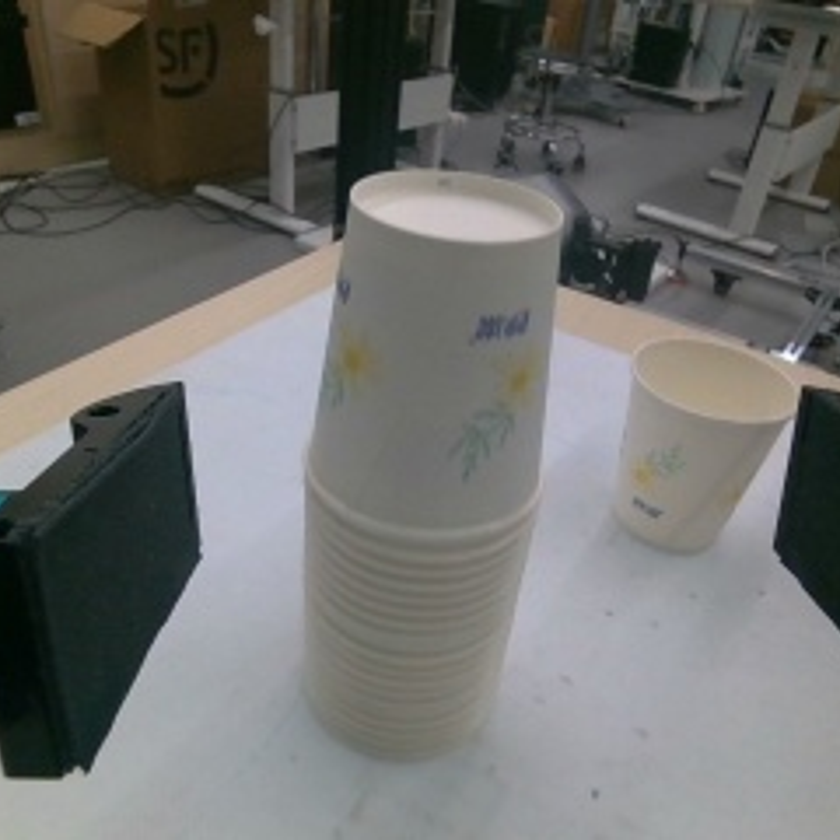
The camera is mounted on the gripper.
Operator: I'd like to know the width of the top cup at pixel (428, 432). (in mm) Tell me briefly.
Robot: For the top cup at pixel (428, 432), the width is 56mm.
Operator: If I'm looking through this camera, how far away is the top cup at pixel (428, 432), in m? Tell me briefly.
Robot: From the lens, the top cup at pixel (428, 432) is about 0.189m away.
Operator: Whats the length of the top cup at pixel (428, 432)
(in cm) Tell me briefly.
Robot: Physically, the top cup at pixel (428, 432) is about 9.1cm in length.
